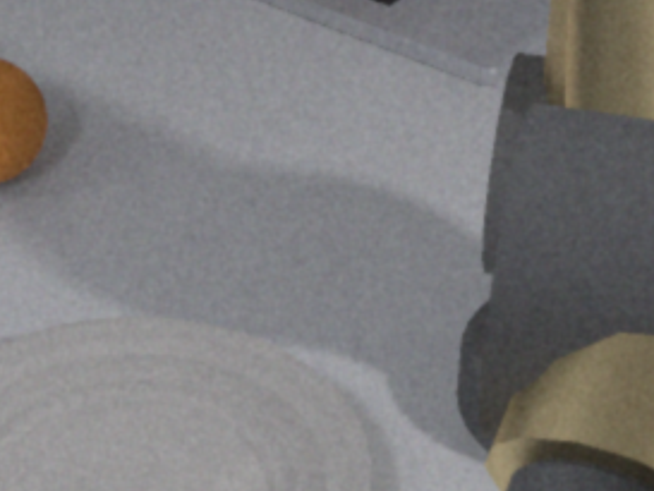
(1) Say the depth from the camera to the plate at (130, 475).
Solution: 1.15 m
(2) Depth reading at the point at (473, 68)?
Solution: 1.43 m
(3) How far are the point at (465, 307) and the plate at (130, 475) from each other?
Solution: 0.21 m
